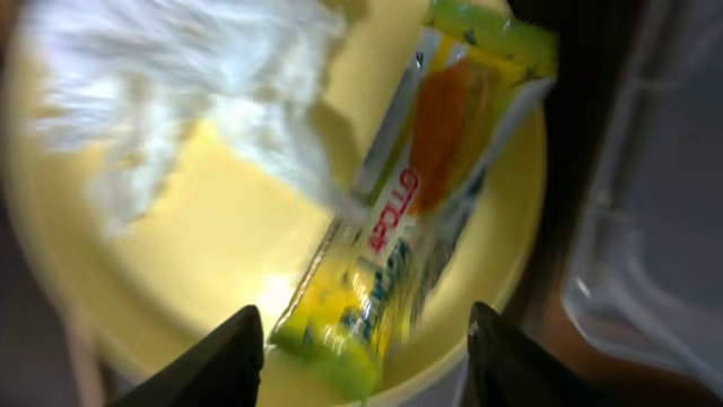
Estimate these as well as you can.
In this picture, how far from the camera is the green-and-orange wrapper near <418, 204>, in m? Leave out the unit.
0.123
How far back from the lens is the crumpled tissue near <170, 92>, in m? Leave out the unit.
0.137
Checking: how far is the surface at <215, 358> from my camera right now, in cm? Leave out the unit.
6.9
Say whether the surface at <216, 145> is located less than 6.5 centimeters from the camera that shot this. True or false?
False.
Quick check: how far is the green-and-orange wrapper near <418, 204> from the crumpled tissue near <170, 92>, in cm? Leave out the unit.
10.1
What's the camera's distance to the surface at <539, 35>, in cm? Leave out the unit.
10.3
